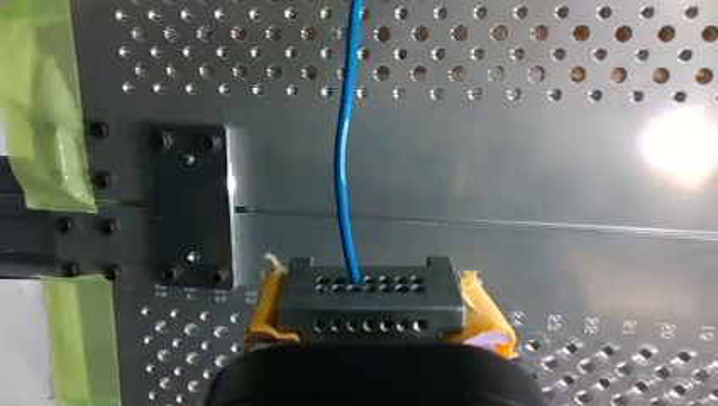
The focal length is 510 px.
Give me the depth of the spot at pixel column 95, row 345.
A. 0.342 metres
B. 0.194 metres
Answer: A.
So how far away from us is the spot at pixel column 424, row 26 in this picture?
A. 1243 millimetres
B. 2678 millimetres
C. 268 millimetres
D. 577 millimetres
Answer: C.
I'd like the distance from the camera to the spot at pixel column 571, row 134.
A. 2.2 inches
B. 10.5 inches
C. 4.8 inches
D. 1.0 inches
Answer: B.
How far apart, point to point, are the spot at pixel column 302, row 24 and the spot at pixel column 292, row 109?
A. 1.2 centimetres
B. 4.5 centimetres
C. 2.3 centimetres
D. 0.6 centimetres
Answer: B.
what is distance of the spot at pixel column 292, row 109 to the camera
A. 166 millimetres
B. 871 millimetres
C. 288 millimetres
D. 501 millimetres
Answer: C.
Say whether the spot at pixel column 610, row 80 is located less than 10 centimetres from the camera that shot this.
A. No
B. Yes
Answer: A.
